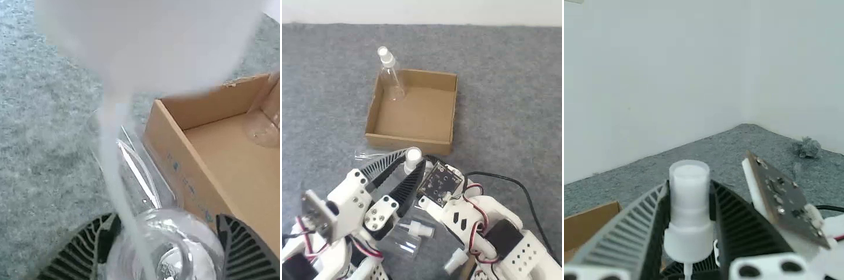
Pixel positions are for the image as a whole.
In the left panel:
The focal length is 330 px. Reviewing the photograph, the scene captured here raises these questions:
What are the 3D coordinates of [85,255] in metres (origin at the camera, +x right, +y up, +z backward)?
(-0.016, -0.034, -0.099)

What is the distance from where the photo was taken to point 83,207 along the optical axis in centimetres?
25.4

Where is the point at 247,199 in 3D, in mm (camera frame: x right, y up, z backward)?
(107, -59, -316)

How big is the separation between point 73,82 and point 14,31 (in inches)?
3.54

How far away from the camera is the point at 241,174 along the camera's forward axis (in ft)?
1.097

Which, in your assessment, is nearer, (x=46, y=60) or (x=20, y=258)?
(x=20, y=258)

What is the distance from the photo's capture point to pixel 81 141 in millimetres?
287

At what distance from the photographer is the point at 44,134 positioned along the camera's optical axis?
28.1 centimetres

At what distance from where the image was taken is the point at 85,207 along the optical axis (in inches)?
10.01

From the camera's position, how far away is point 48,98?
0.994 ft

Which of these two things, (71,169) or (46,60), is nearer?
(71,169)

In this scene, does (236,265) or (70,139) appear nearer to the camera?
(236,265)

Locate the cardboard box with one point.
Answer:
(271, 172)

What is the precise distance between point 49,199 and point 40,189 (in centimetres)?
1.1

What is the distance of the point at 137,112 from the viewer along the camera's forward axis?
1.060 ft

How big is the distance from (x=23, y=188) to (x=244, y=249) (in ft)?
0.643

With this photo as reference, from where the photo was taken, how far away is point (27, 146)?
27.1 cm

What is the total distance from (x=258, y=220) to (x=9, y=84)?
0.857ft
